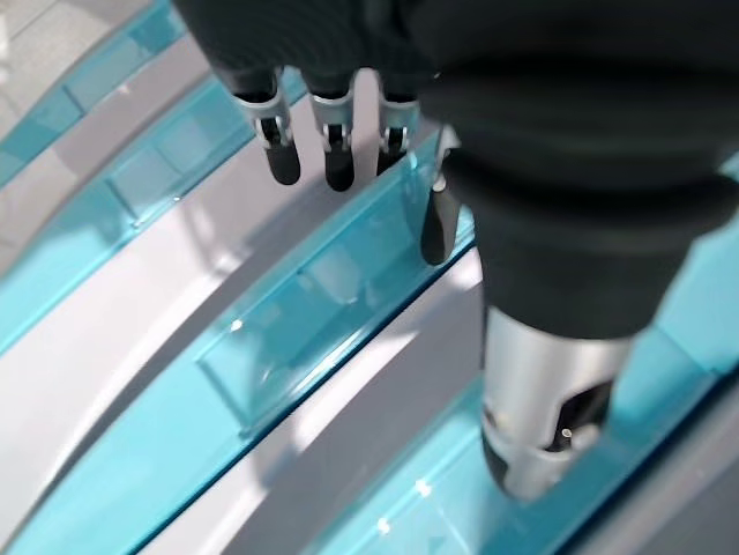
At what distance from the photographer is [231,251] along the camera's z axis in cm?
19.7

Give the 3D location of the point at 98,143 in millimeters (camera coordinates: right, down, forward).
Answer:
(-192, -117, 259)

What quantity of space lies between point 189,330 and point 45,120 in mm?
249

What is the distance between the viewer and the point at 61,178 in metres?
0.26

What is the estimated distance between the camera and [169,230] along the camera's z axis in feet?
0.68

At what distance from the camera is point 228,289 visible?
19.1 cm

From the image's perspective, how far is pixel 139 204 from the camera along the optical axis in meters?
0.22

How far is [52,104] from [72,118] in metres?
0.04

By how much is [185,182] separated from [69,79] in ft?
0.64

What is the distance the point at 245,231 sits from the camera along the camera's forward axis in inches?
7.81

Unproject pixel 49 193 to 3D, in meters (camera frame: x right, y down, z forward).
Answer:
(-0.226, -0.081, 0.257)

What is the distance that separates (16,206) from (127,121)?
0.10m

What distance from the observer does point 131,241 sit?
21.2 centimetres

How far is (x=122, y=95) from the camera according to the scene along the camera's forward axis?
0.881ft

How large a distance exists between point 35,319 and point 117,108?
0.17 meters

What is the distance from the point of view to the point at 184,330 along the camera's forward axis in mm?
189

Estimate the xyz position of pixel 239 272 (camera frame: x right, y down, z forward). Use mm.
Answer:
(-68, -18, 193)

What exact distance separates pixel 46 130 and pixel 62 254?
141mm
